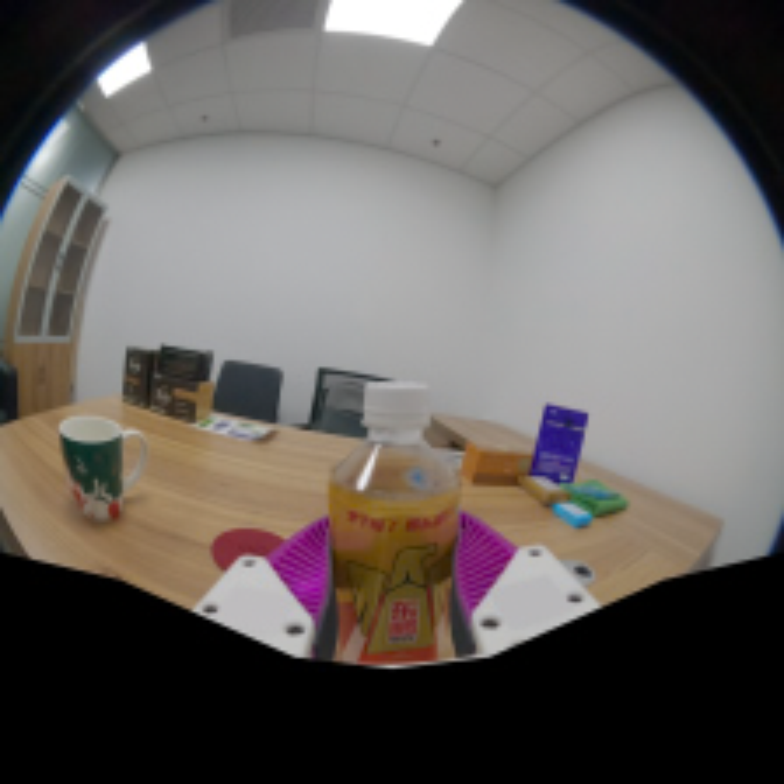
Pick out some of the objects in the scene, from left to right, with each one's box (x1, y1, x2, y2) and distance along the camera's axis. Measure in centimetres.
- black box: [122, 346, 158, 406]; 54.5 cm
- black box: [150, 374, 214, 424]; 56.3 cm
- black box: [158, 346, 214, 382]; 56.4 cm
- red round coaster: [210, 528, 284, 570]; 24.2 cm
- black office chair: [214, 360, 284, 424]; 147.4 cm
- black office chair: [304, 368, 388, 438]; 143.9 cm
- orange cardboard box: [462, 441, 532, 486]; 61.8 cm
- purple box: [528, 406, 588, 483]; 65.5 cm
- blue eraser: [553, 504, 592, 528]; 44.2 cm
- green sponge: [564, 480, 630, 518]; 50.2 cm

